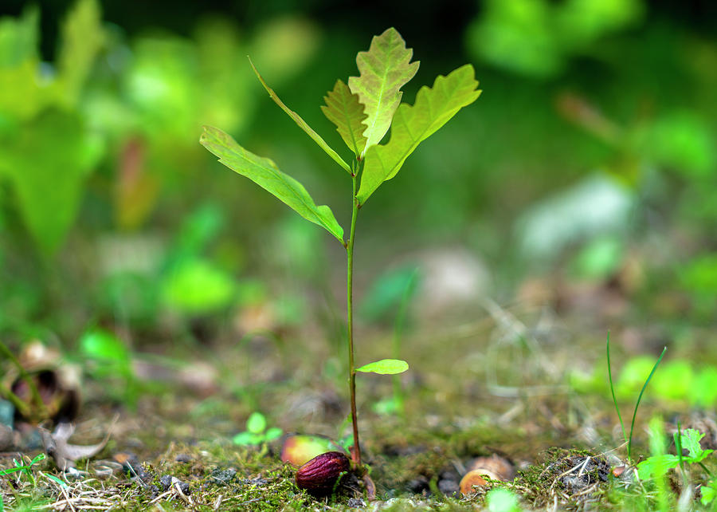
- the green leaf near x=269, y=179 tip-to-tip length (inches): 2.4
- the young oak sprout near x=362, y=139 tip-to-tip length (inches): 6.1
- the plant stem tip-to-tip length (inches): 4.5
